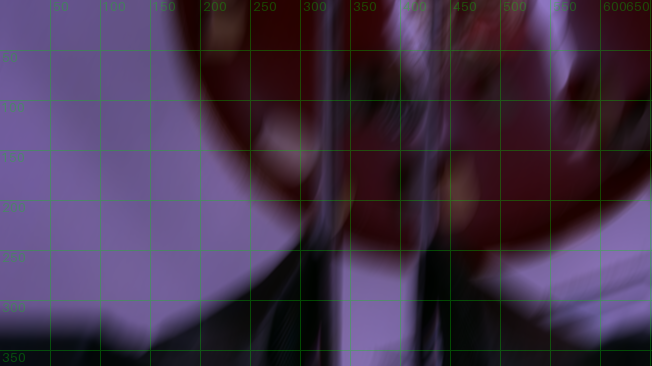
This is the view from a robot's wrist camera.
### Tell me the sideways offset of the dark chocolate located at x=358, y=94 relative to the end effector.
0.010 metres to the left.

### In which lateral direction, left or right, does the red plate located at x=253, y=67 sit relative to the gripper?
Left.

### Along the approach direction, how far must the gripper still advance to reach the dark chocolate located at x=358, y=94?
0.129 metres.

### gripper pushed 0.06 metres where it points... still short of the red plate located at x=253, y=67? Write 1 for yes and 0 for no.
1

